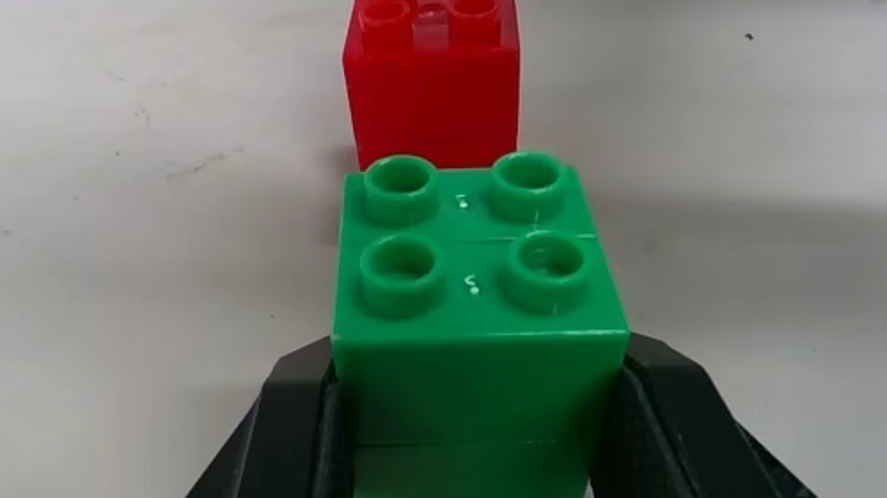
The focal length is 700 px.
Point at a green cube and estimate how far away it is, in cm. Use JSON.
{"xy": [474, 334], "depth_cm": 7.8}
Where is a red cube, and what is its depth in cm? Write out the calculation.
Pixel: (431, 61)
Endpoints: (343, 62), (518, 62)
Size in the image = 518 − 343 = 175 px
Physical size ≈ 3.2 cm
Depth = focal length × physical size / size in the image = 700 × 3.2 / 175 = 12.8 cm
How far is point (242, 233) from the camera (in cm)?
15.3
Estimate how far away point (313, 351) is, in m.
0.088
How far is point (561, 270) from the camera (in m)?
0.086
